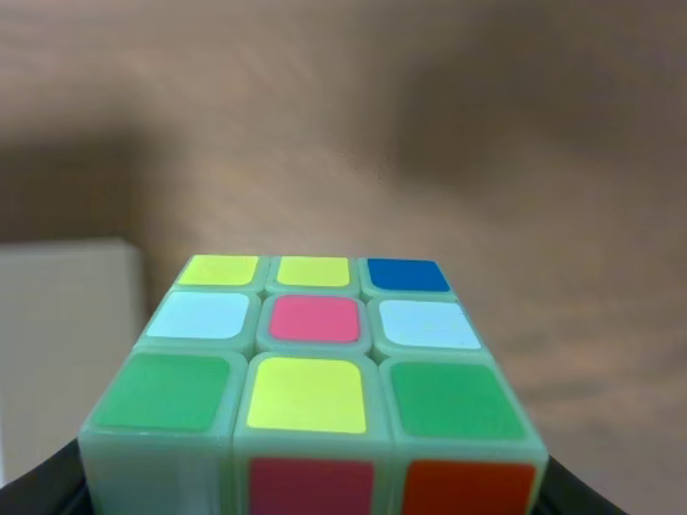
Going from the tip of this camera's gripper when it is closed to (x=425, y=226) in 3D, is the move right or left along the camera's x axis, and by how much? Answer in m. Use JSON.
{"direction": "right", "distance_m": 0.047}

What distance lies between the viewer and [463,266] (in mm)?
228

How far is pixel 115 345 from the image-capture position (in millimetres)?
223

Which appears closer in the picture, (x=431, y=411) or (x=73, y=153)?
(x=431, y=411)

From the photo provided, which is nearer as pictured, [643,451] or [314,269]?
[314,269]

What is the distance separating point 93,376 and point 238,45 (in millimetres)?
178

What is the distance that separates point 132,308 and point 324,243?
0.107 metres

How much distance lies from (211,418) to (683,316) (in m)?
0.233

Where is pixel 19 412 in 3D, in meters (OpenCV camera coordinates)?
(-0.123, 0.059, 0.165)

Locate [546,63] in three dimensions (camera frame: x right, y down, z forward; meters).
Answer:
(0.093, -0.089, 0.219)

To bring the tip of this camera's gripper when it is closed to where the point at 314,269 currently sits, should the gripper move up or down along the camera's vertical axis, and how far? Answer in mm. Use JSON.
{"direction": "up", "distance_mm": 32}

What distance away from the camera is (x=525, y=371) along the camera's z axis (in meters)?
0.227

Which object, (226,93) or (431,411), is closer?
(431,411)

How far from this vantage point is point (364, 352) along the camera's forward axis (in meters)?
0.074

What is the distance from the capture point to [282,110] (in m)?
0.233

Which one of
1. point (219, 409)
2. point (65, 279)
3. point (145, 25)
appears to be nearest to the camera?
point (219, 409)

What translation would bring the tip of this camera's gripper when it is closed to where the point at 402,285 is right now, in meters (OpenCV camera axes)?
(0.019, -0.029, 0.000)

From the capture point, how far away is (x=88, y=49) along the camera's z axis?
0.241 m

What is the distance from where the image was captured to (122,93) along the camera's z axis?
24.1 centimetres

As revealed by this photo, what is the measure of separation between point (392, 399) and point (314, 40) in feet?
0.687

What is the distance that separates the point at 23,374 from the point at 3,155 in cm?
15.1

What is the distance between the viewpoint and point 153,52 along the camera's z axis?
0.238 metres

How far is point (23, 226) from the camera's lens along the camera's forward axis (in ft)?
0.824

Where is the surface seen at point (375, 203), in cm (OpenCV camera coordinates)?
(1.5, -2.6, 23.0)

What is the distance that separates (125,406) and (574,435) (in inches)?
8.85

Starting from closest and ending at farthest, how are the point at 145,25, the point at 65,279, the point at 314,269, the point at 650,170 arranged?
1. the point at 314,269
2. the point at 65,279
3. the point at 650,170
4. the point at 145,25

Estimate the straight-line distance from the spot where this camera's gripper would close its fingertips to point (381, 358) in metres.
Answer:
0.030
